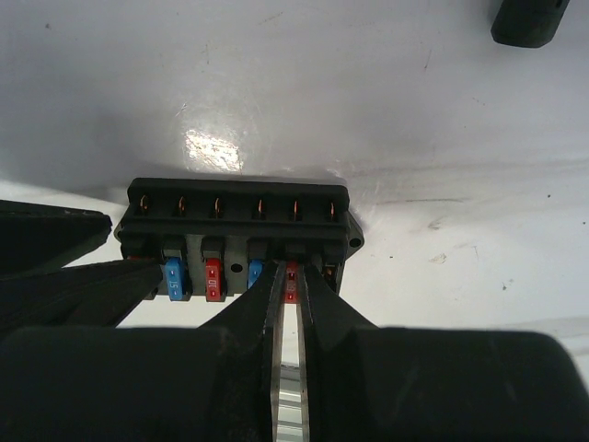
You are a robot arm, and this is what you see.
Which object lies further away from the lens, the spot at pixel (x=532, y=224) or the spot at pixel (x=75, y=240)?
spot at pixel (x=532, y=224)
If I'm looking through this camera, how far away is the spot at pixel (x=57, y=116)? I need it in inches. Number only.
5.4
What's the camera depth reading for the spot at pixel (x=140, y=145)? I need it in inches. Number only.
5.7
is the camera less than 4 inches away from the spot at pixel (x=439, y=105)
No.
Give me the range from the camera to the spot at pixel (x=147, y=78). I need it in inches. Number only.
5.1
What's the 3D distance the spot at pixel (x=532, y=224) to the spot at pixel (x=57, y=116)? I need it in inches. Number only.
8.5
